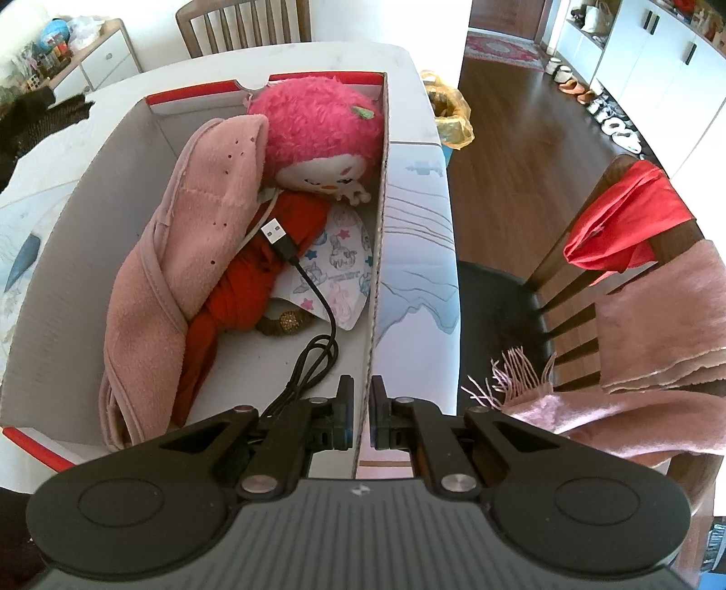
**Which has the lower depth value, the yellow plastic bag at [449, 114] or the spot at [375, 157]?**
spot at [375, 157]

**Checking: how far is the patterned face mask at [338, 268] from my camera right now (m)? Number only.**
0.239

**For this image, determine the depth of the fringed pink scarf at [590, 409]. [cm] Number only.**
36.4

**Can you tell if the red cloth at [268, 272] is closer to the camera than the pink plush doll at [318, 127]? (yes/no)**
no

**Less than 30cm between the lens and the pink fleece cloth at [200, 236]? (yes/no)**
yes

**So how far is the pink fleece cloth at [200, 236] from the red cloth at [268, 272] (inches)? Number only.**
2.3

